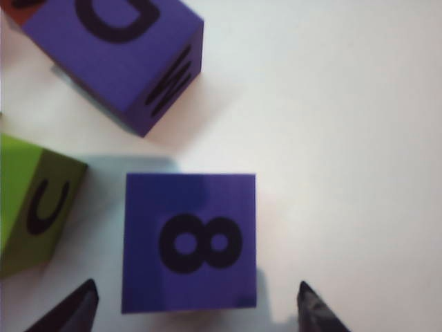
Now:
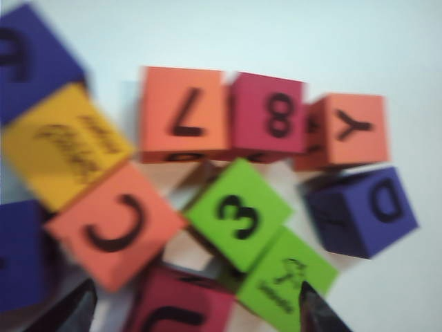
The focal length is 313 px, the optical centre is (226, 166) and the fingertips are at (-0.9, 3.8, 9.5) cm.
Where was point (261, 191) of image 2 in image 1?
out of view
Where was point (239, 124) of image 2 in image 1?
out of view
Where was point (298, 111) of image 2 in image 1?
out of view
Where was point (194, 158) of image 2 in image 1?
out of view
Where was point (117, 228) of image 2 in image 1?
out of view
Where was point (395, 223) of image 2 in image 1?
[145, 34]
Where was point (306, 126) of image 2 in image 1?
out of view
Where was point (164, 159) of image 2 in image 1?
out of view
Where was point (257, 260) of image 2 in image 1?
out of view
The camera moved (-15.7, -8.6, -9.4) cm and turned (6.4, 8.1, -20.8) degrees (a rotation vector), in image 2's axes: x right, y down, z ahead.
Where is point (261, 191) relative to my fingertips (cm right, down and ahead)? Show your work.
Same point in image 1: out of view, so can't triangulate
Depth ~ 19.5 cm
Right of the camera = (x - centre x) * depth / focal length = (261 - 226) * 19.5 / 313 = 2.2 cm
Down from the camera = (y - centre y) * depth / focal length = (191 - 166) * 19.5 / 313 = 1.6 cm
Offset = (right, down, depth) - fingertips = (2.2, 1.6, 19.5) - (-0.9, 3.8, 9.5) = (3.1, -2.2, 10.0) cm
Is that point where the fingertips would close? no
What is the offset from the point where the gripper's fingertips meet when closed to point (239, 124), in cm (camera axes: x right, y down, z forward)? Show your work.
Same point in image 1: out of view, so can't triangulate
Depth ~ 19.6 cm
Right of the camera = (x - centre x) * depth / focal length = (239 - 226) * 19.6 / 313 = 0.8 cm
Down from the camera = (y - centre y) * depth / focal length = (124 - 166) * 19.6 / 313 = -2.6 cm
Offset = (right, down, depth) - fingertips = (0.8, -2.6, 19.6) - (-0.9, 3.8, 9.5) = (1.7, -6.4, 10.1) cm
Is that point where the fingertips would close? no
